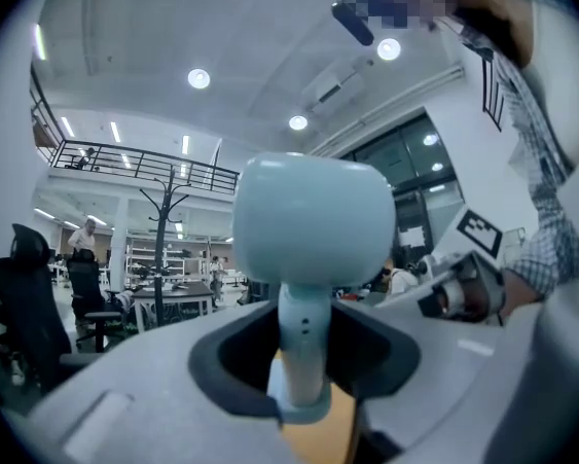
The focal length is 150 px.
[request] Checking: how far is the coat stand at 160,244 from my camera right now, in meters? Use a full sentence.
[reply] From where the picture was taken, the coat stand at 160,244 is about 0.82 m away.
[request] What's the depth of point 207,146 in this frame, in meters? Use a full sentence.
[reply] The range from the camera to point 207,146 is 4.21 m.
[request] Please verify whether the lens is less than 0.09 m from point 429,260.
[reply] no
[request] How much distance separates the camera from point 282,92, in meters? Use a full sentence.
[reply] The camera's distance to point 282,92 comes out to 3.08 m.
